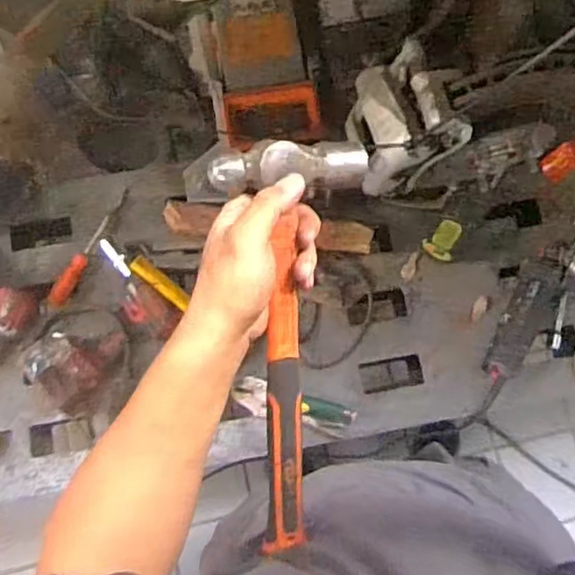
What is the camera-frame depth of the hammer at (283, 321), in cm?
46.9
